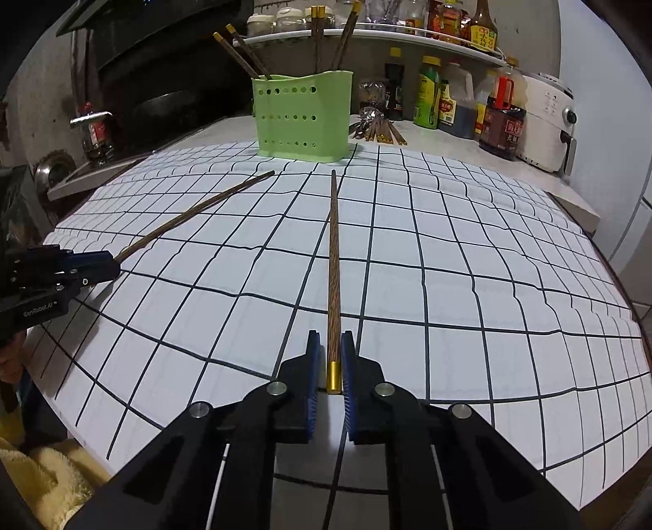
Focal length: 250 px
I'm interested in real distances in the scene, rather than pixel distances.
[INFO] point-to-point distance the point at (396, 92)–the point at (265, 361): 0.797 meters
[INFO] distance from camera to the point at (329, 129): 0.297 meters
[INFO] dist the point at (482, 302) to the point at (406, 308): 0.059 meters
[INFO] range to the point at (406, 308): 0.150 meters
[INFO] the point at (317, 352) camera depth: 0.108 meters
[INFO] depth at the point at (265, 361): 0.125 meters
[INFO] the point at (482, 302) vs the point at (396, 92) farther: The point at (396, 92)
